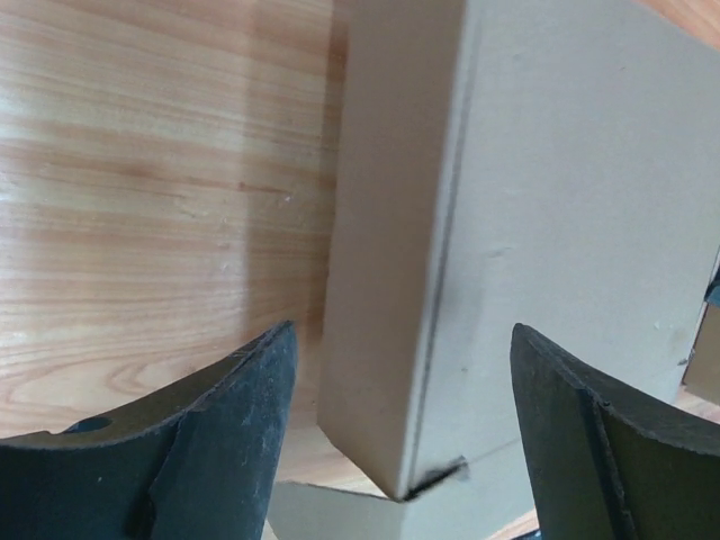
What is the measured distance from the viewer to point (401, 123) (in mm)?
153

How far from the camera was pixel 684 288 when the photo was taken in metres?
0.269

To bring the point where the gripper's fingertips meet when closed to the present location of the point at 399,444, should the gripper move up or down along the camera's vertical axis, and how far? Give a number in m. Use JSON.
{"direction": "down", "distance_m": 0.041}

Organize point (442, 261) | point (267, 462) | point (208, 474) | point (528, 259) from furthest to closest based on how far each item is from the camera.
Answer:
point (528, 259) > point (442, 261) > point (267, 462) > point (208, 474)

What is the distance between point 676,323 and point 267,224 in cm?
24.4

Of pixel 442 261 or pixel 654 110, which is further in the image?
pixel 654 110

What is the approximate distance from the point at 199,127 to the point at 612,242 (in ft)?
0.581

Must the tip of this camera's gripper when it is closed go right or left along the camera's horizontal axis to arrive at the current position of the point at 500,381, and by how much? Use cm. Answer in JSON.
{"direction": "right", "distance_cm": 4.1}

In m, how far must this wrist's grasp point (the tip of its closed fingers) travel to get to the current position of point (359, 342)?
0.034

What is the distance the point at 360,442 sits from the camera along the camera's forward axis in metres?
0.181

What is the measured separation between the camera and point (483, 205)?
0.504ft

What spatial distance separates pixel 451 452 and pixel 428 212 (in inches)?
3.62

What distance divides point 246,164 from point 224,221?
0.080 feet

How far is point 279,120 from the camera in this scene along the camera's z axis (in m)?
0.200

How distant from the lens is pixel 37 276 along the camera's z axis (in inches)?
6.97

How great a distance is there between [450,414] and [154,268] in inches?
4.91

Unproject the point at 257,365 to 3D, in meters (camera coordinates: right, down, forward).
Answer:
(-0.023, 0.021, 0.112)

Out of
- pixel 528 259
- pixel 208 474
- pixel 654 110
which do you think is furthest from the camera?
pixel 654 110

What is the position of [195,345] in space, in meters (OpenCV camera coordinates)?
(-0.068, 0.032, 0.211)

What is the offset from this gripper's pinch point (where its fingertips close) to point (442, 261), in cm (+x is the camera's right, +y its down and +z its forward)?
(1.3, -2.2, 0.2)

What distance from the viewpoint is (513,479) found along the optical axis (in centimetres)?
20.9

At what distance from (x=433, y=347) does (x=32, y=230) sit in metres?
0.140

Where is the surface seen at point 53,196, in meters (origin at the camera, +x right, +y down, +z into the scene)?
(-0.102, -0.025, 0.172)

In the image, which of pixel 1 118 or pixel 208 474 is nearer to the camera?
pixel 208 474

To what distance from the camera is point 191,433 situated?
0.262 ft

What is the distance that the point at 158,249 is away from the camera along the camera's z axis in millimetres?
193
